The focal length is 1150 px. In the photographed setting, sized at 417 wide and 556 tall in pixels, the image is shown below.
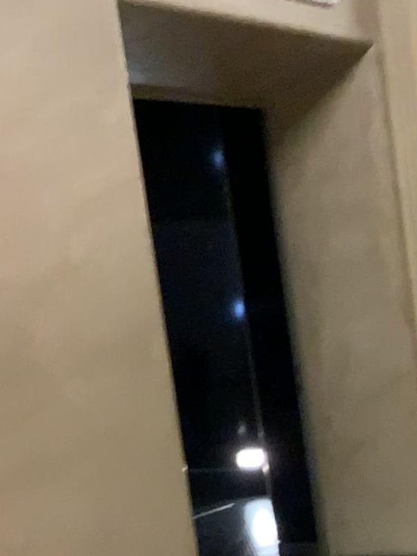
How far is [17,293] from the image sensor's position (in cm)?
421

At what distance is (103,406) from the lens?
445cm

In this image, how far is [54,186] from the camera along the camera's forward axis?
440cm

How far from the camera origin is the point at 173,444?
4.70m

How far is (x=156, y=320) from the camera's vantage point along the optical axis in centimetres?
490
